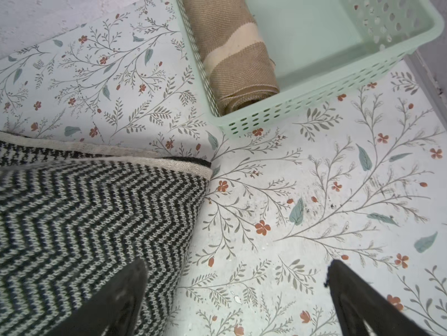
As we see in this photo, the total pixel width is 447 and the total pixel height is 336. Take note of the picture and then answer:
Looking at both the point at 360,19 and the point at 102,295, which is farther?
the point at 360,19

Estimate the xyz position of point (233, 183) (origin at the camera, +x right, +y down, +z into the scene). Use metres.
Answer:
(0.016, 0.020, 0.267)

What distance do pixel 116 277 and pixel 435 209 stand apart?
12.69 inches

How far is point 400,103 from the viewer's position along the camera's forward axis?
0.236m

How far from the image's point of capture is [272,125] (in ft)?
0.888

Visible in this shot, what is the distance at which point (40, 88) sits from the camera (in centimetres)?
39.0

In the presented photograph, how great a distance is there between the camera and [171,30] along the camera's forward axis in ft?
1.146

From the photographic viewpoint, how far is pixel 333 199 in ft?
0.764

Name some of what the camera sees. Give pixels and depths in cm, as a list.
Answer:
- mint-green basket (303, 105): 24.4 cm
- rolled brown-and-beige cloth (233, 59): 22.6 cm

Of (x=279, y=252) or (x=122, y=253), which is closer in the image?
(x=122, y=253)

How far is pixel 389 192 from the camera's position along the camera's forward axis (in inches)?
8.64

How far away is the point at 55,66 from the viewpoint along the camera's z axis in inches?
15.51

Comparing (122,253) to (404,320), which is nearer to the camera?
(404,320)

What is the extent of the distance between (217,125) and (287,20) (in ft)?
0.772

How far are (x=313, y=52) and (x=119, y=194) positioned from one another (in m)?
0.323

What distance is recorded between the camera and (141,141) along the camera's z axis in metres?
0.315

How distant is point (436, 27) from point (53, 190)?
40.6 centimetres

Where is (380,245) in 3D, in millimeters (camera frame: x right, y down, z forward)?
(190, 87, 212)
